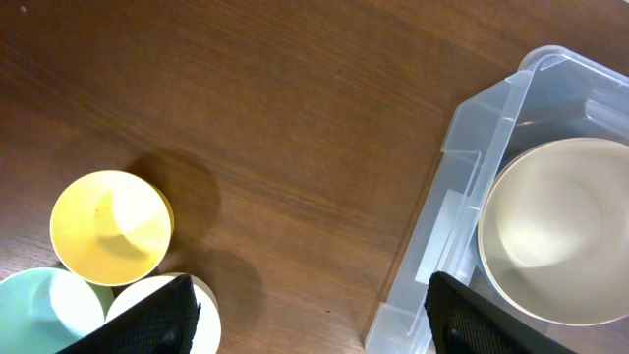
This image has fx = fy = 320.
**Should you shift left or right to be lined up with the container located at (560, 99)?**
right

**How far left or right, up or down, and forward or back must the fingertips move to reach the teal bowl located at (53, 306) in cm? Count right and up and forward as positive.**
[-30.6, -22.5, 19.4]

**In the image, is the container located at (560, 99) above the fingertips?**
yes

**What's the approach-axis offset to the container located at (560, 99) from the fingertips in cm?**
29.0

